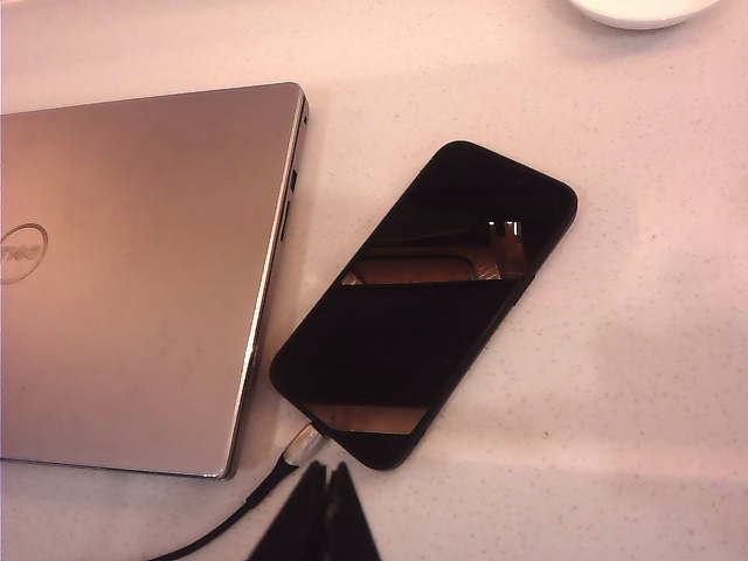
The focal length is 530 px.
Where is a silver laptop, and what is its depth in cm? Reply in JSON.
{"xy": [146, 205], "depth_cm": 30.7}
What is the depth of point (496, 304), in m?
0.246
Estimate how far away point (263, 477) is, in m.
0.245
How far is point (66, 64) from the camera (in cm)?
42.3
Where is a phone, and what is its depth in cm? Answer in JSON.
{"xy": [388, 341], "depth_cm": 25.1}
